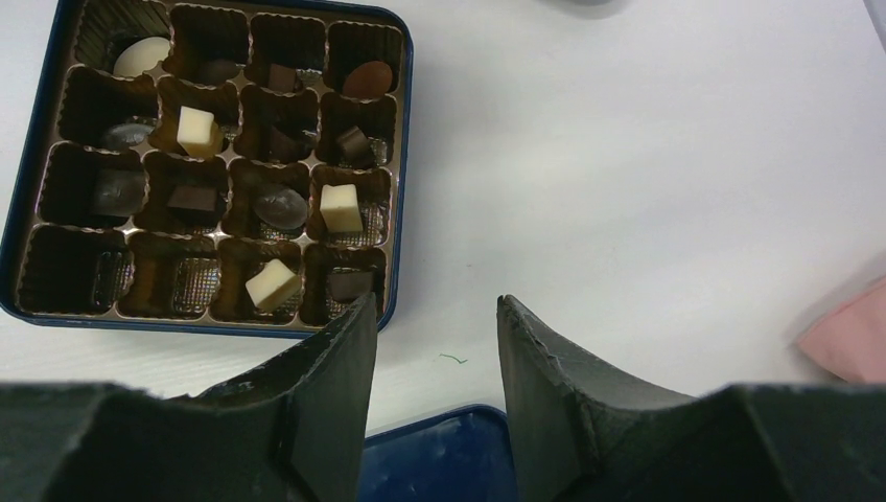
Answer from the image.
How far does the hand have to reach forward to get level with the brown gridded liner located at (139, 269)? Answer: 58 millimetres
Where is the brown gridded liner left-right relative to the gripper fingers, and how far? Answer: left: 154 millimetres
